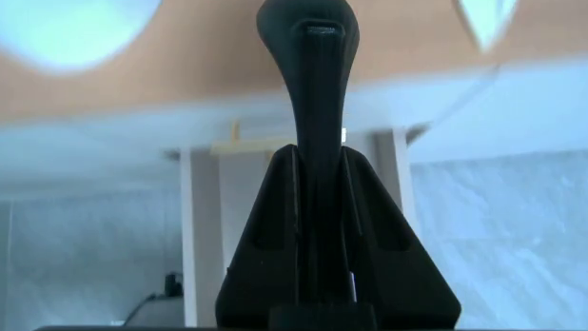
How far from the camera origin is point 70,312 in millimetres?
1010

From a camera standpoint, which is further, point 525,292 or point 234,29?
point 525,292

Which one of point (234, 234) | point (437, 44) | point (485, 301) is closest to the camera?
point (437, 44)

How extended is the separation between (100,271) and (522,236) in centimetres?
130.0

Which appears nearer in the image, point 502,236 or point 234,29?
point 234,29

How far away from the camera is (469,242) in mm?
881

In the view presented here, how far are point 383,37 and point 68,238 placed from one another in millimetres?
1215

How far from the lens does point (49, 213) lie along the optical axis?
106.2 centimetres

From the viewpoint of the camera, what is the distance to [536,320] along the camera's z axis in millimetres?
844

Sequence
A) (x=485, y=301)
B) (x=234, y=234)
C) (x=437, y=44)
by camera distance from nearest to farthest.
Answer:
(x=437, y=44) → (x=234, y=234) → (x=485, y=301)

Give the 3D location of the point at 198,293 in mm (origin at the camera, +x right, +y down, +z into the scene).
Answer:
(-147, 198, 478)

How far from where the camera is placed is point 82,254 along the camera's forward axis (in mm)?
1031

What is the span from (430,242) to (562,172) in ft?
1.418

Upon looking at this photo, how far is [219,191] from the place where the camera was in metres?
0.611

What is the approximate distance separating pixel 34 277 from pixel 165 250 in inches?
18.55

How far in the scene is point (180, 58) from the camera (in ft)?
0.736

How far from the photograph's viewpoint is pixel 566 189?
87.6 cm

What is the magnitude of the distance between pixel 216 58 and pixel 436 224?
862 mm

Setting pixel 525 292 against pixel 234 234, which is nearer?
pixel 234 234

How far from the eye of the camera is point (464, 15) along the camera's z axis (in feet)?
0.662

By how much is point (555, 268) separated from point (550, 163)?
0.980 feet

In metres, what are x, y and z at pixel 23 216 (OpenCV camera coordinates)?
(-0.929, 0.175, 1.063)

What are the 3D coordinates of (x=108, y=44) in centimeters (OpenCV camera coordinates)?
(-13.2, -8.7, 22.0)
